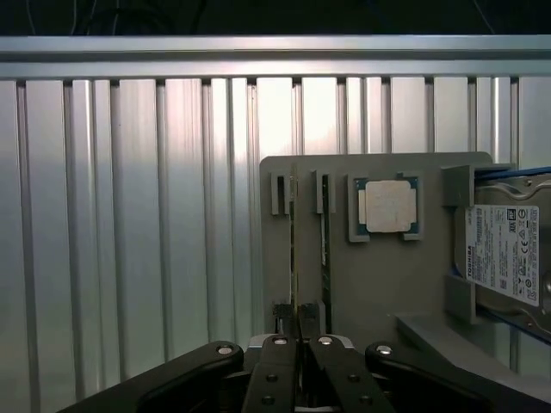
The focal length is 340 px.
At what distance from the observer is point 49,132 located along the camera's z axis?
0.965 feet

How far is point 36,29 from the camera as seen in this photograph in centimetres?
114.9

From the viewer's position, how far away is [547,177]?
20.0 centimetres

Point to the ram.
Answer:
[295,257]

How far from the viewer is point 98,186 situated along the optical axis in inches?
11.65

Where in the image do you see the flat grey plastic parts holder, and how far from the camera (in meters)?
(378, 292), 0.296 meters

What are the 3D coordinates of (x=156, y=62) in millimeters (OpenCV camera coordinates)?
(-104, -130, 296)

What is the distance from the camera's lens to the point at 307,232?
293 millimetres

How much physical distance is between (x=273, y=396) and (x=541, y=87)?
372mm

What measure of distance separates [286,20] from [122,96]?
0.99 m

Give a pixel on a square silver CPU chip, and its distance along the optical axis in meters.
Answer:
(387, 206), 0.282 meters

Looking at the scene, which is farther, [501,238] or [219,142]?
[219,142]

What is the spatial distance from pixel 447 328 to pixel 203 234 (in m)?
0.22

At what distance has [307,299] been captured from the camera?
0.29 metres

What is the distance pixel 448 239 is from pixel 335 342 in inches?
9.15

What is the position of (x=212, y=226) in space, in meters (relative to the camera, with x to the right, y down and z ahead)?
(-0.055, 0.014, 0.300)

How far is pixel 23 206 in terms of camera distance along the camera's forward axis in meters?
0.29

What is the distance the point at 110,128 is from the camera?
296 mm

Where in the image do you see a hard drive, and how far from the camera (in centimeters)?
[509,250], 22.6 centimeters

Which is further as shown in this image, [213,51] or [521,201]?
[213,51]
